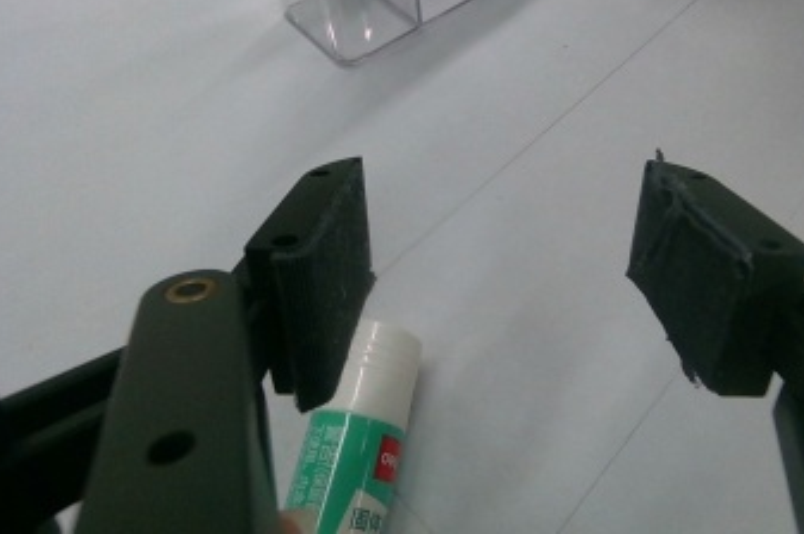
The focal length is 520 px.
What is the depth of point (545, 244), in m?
0.181
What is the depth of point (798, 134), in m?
0.206
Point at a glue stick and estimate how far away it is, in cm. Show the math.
Position in the image: (347, 468)
Edge pixels: (311, 418), (400, 444)
Size in the image = sqrt((400 - 311)^2 + (444 - 418)^2) = 93 px
Physical size ≈ 2.4 cm
Distance = focal length * physical size / size in the image = 520 * 2.4 / 93 = 13.4 cm
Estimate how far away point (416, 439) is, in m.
0.148
